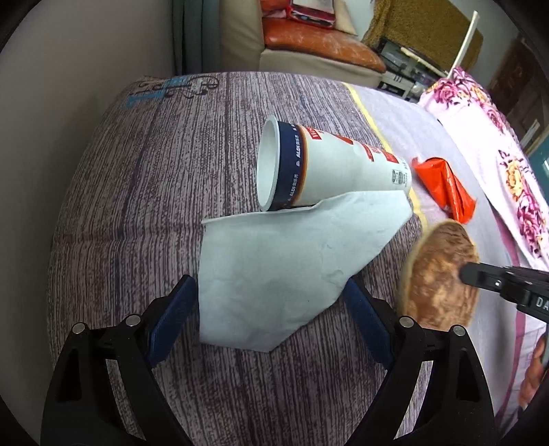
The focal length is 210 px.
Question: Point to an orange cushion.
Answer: <319, 51>

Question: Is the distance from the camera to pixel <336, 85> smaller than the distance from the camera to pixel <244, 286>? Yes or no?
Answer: No.

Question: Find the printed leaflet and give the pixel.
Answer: I can't find the printed leaflet in this picture.

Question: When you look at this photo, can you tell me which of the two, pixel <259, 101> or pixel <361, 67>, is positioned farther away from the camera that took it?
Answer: Probably pixel <361, 67>.

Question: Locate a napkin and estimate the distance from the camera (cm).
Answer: <285, 268>, 11.3 centimetres

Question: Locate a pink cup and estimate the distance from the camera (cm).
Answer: No pink cup in view, so I can't say.

